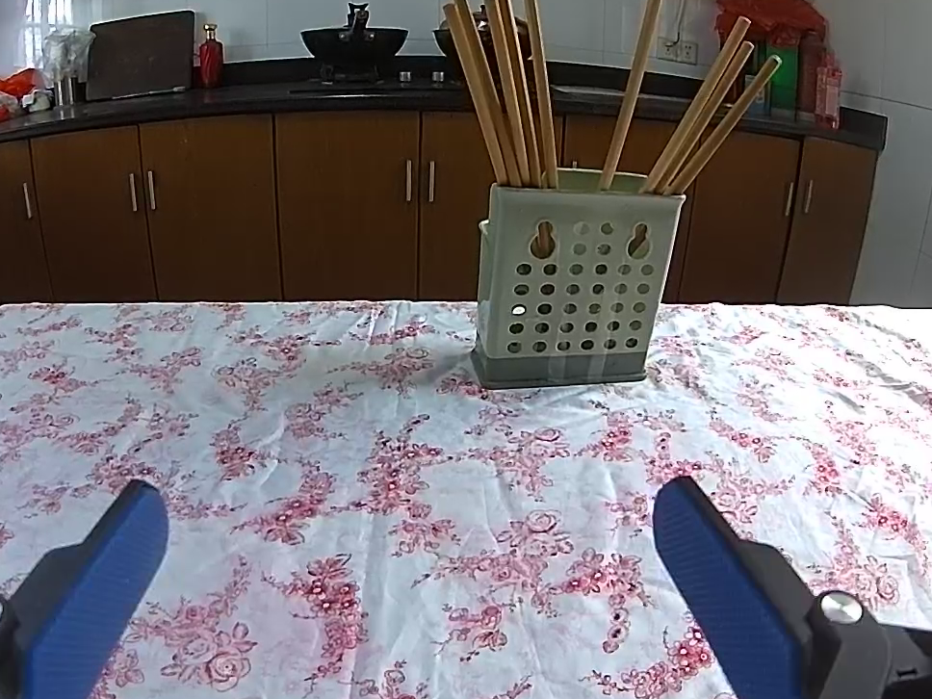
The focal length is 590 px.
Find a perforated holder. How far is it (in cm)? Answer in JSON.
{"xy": [573, 262], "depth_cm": 37.4}
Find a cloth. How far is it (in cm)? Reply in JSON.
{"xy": [413, 674], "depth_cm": 20.5}
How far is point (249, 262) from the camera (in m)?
1.579
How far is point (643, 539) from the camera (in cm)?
27.1
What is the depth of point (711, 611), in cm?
8.5
